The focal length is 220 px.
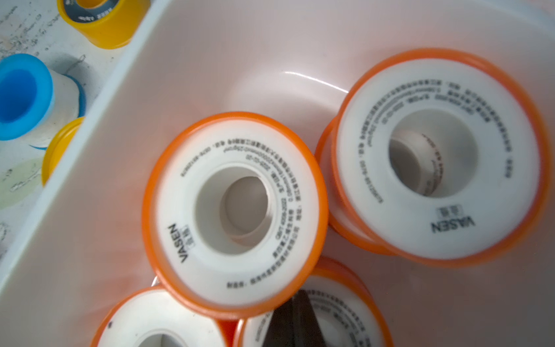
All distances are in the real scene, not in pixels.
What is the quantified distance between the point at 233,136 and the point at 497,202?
93 mm

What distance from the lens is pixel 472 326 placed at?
4.34 inches

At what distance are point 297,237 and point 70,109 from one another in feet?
0.603

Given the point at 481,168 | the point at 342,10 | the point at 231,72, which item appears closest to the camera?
the point at 481,168

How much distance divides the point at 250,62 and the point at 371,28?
6.8cm

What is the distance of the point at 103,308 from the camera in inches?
4.72

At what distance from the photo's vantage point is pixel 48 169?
145 mm

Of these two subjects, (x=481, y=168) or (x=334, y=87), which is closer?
(x=481, y=168)

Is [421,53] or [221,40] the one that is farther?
[221,40]

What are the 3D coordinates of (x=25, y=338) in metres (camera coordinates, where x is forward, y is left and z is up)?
(0.091, 0.097, -0.059)

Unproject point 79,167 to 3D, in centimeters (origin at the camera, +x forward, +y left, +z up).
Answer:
(8.5, 7.2, 0.2)

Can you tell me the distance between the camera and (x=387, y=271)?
0.392 feet

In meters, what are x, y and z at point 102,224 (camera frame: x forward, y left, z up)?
(0.102, 0.077, -0.021)

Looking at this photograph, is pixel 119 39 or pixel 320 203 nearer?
pixel 320 203

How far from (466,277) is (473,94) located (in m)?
0.091

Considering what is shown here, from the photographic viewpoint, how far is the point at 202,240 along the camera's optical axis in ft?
0.265

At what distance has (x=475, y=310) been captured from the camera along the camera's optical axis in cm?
11.1

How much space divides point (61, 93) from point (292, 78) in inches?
6.15

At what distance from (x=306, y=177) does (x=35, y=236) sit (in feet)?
0.318

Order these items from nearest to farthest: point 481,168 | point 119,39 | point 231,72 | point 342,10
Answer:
point 481,168 → point 342,10 → point 231,72 → point 119,39

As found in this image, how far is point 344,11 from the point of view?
9.8 cm

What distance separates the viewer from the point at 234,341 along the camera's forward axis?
98 millimetres

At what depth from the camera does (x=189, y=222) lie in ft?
0.269
